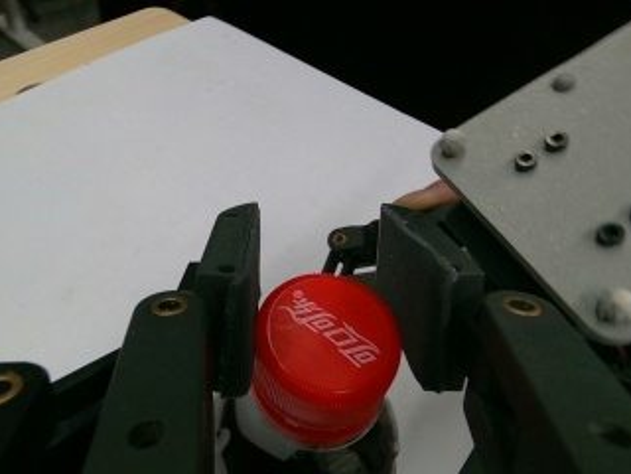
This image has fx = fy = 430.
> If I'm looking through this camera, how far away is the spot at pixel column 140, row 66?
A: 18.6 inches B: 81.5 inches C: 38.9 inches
A
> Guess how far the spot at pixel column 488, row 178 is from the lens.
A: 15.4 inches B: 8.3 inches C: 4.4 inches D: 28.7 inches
C
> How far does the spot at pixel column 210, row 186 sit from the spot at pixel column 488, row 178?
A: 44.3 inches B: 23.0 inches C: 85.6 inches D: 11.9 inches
D
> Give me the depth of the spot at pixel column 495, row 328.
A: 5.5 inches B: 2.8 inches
B
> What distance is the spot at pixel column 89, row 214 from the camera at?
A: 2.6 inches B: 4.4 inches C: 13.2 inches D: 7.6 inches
C
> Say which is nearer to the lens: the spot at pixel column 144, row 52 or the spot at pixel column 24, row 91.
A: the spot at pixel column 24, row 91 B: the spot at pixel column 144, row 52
A
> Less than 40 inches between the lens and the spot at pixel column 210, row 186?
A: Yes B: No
A
